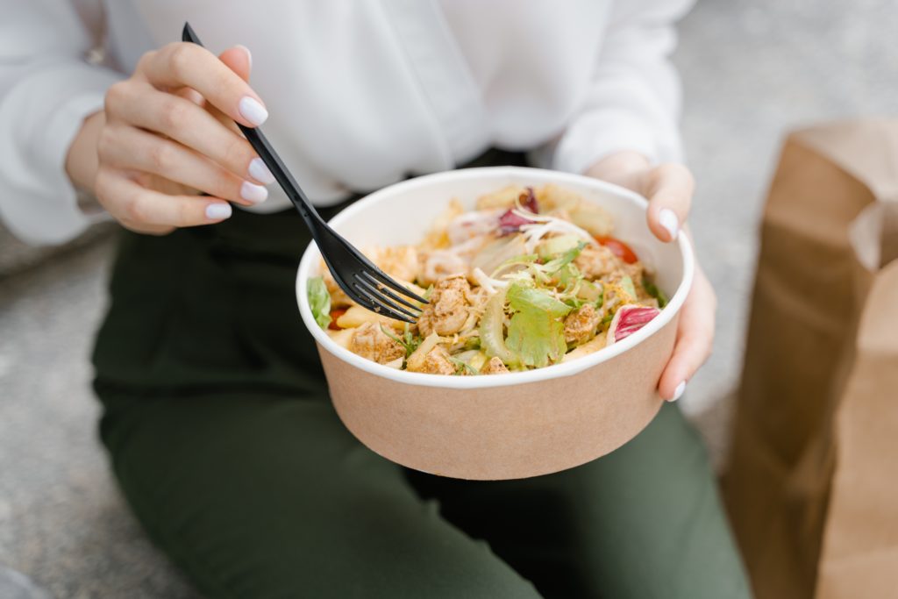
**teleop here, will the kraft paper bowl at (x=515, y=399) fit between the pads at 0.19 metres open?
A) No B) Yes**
B)

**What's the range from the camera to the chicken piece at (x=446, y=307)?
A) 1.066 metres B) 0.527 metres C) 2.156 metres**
B)

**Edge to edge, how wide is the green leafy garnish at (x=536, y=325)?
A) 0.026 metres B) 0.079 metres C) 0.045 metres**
A)

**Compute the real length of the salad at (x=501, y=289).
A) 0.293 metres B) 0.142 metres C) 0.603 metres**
B)

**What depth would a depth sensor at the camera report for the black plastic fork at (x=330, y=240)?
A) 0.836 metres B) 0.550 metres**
B)

